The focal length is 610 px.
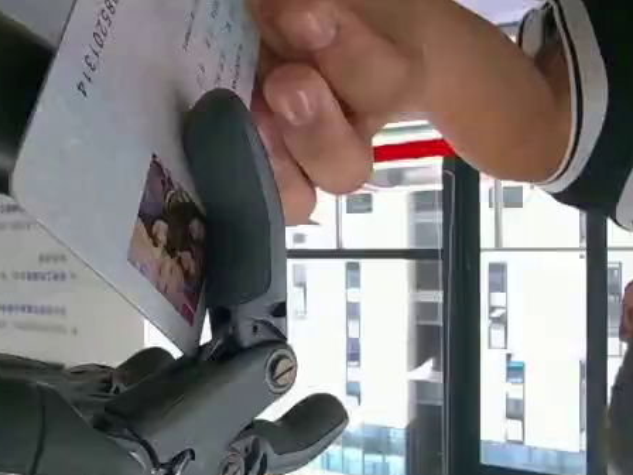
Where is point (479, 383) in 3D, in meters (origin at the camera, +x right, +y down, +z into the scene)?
(0.897, 0.821, 3.531)

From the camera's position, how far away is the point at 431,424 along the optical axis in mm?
3855

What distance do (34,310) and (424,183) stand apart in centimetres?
251.6

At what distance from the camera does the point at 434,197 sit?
3892 millimetres

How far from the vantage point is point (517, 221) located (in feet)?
12.014

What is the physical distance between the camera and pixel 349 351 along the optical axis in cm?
403.8

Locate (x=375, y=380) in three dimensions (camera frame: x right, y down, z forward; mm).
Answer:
(363, 925, 3990)

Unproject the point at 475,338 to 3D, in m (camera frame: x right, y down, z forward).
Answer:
(0.866, 0.563, 3.510)

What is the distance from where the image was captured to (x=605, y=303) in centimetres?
341.9

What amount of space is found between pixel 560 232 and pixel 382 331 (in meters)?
1.191

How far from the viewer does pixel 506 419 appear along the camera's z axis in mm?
3612

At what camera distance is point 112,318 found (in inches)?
131.38

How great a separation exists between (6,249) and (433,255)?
2.634 metres

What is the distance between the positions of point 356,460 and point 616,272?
1.921 m

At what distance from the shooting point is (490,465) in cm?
356.0

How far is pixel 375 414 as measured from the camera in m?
3.980
